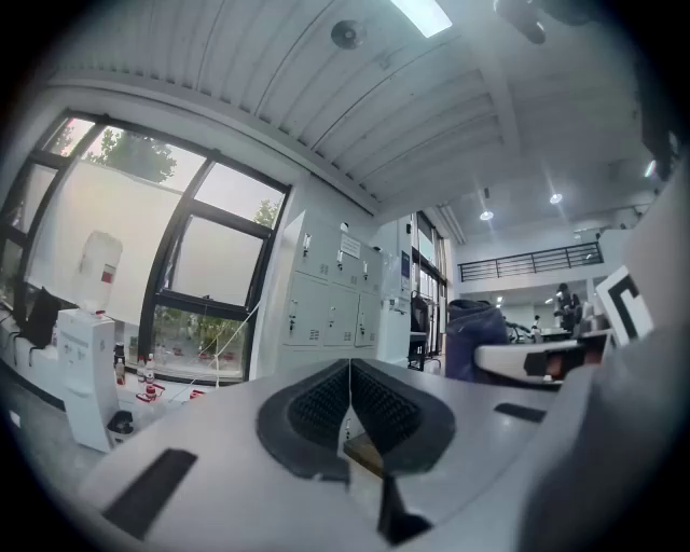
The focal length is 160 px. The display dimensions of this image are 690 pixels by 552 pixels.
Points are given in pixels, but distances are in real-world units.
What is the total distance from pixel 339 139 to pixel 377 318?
1908 millimetres

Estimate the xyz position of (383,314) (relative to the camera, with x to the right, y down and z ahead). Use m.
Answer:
(0.347, 0.356, 1.505)

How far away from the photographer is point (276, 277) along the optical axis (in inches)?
45.98

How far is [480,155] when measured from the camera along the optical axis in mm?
1179

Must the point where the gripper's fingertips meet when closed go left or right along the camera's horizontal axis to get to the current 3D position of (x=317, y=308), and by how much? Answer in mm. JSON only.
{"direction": "left", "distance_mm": 202}

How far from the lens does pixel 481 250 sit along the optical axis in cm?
533.1

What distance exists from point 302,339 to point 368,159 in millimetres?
1975

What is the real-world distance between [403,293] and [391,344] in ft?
4.630

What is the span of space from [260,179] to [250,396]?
215.3cm

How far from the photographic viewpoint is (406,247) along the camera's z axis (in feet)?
9.834

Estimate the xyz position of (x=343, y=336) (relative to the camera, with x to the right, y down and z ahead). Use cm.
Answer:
(-2.5, 44.7, 116.6)

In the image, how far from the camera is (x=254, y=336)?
1.311m

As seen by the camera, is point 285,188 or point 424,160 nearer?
point 424,160

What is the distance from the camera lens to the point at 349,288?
50.23 inches

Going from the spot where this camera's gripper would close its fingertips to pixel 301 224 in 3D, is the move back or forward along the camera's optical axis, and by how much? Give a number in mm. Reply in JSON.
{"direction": "forward", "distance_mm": 949}

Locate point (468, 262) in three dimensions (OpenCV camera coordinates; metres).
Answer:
(4.870, -0.578, 5.623)

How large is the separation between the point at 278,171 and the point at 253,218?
60.7 centimetres

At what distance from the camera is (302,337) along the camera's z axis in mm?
955

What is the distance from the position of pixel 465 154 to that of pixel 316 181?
5.585 ft

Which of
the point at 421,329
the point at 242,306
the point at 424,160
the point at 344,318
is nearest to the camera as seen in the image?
the point at 344,318

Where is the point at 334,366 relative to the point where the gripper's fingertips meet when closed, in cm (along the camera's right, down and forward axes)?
(-1.6, 0.3, -1.5)

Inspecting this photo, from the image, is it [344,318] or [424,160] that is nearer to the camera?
[344,318]

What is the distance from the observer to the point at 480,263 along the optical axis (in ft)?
17.424

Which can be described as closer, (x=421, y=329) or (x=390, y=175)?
(x=390, y=175)

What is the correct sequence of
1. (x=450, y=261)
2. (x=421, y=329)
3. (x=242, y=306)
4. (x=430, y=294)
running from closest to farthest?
(x=242, y=306) < (x=421, y=329) < (x=430, y=294) < (x=450, y=261)

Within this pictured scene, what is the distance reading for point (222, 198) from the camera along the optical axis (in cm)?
133.9

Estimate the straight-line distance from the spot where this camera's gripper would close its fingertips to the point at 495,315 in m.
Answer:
0.155
